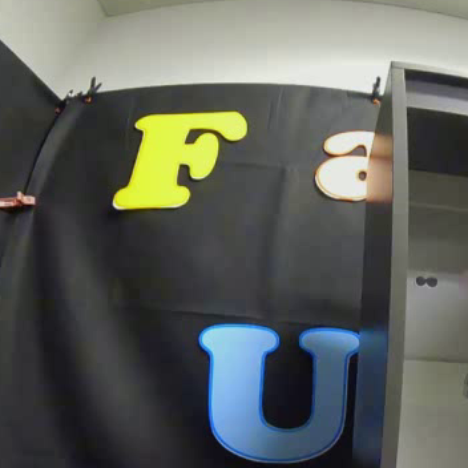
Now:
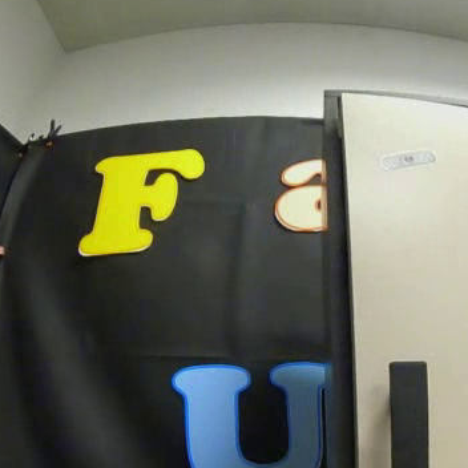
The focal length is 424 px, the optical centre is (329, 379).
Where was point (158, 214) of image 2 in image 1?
[197, 173]
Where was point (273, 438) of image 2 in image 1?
[297, 402]
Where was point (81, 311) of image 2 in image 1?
[111, 265]
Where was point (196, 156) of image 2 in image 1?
[239, 118]
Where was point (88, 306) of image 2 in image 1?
[118, 260]
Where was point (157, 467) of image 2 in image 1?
[176, 426]
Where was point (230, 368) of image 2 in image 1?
[259, 330]
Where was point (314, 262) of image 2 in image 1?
[353, 230]
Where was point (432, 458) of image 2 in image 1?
moved
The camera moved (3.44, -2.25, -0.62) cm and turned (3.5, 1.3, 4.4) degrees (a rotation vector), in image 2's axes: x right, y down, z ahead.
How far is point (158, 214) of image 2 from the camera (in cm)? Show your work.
Match in image 1: (197, 173)
Lens distortion: too large to triangulate
Depth ≈ 79.4 cm
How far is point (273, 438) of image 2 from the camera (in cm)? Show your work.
Match in image 1: (297, 402)
Lens distortion: too large to triangulate
Depth ≈ 77.7 cm
